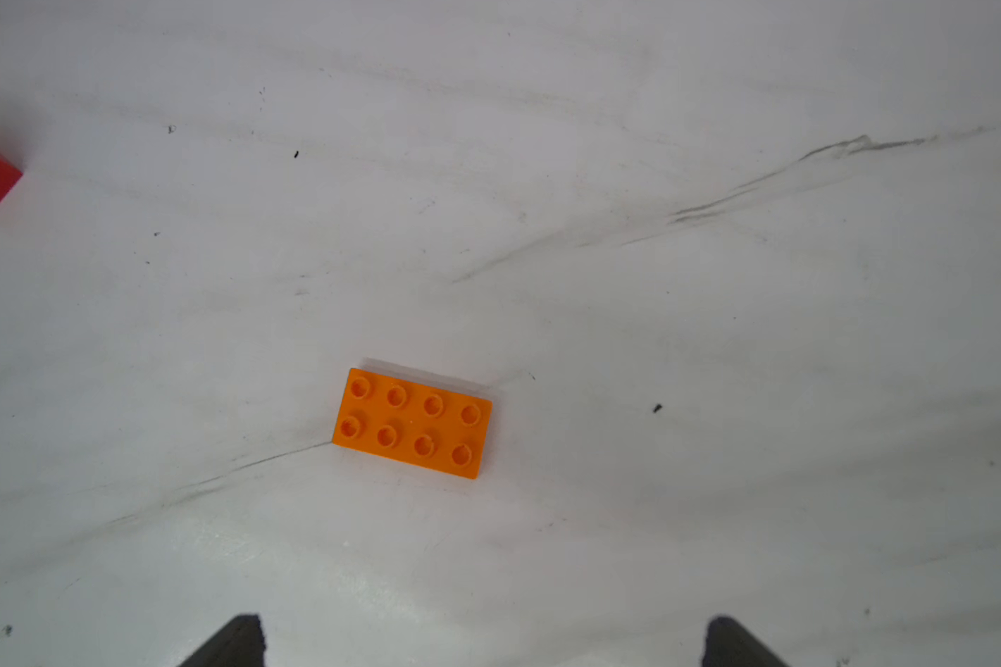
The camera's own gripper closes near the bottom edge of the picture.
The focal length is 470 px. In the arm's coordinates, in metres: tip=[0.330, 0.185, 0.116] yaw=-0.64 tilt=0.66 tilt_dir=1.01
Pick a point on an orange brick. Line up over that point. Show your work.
Orange brick: pixel (401, 420)
Going straight down, the gripper lands at: (499, 565)
Offset right in the image ≈ -0.043 m
Offset up in the image ≈ 0.056 m
Image right, in the arm's axes = (cos(yaw), sin(yaw)) = (cos(-0.64), sin(-0.64)) = (0.802, -0.597)
Image up, in the arm's axes = (-sin(yaw), cos(yaw)) = (0.597, 0.802)
Move = offset right · image right + offset up · image up = -0.043 · (0.802, -0.597) + 0.056 · (0.597, 0.802) = (-0.001, 0.071) m
Goal = tip + move = (0.330, 0.185) + (-0.001, 0.071) = (0.329, 0.256) m
Length of the move = √((-0.001)² + 0.071²) = 0.071 m
Lined up already (within 0.02 m)? 0.071 ≥ 0.02, so no
